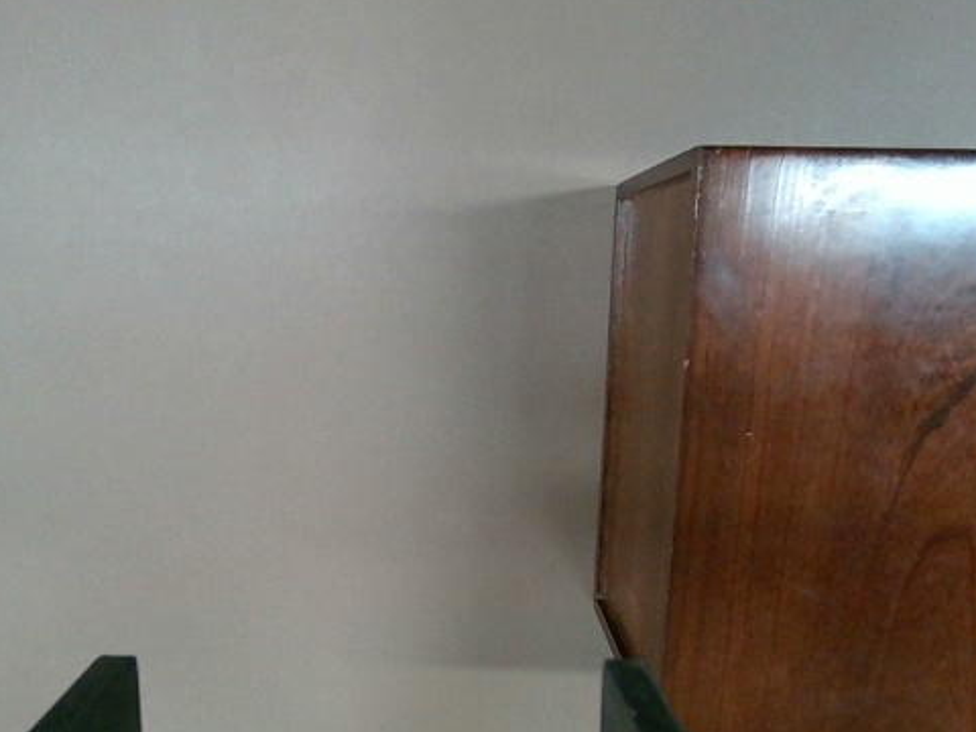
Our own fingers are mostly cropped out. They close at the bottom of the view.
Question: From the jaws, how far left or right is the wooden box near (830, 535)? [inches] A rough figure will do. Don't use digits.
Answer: Right nine inches.

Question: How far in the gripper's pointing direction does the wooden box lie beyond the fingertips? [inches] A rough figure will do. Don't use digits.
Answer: Eleven inches.

